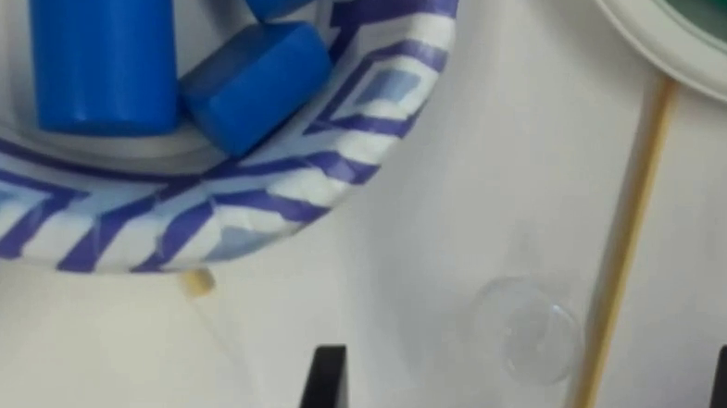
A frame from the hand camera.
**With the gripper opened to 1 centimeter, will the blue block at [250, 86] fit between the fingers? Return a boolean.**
False

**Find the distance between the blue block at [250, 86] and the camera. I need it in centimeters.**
Around 15.0 centimeters

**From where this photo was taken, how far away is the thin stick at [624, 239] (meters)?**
Around 0.205 meters

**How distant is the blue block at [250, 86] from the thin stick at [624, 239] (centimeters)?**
Around 11.8 centimeters

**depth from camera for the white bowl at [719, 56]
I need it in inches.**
Around 7.1 inches

